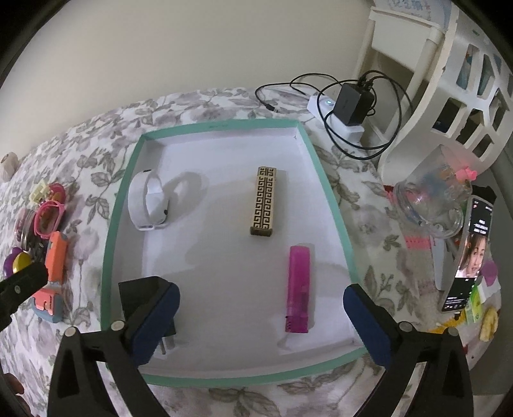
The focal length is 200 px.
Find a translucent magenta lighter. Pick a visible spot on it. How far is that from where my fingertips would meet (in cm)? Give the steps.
Where the fingertips would meet: pixel (261, 280), depth ≈ 12.9 cm
Translucent magenta lighter: pixel (296, 320), depth ≈ 15.2 cm
Forward = object depth - fingertip depth = 15.2 - 12.9 = 2.3 cm
Right of the fingertips ≈ 3.0 cm
Down from the fingertips ≈ 4.4 cm
Total distance = sqrt(forward^2 + right^2 + down^2) = sqrt(2.3^2 + 3.0^2 + 4.4^2) = 5.8 cm
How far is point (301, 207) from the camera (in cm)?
21.5
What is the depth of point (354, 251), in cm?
19.9
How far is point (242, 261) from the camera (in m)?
0.18
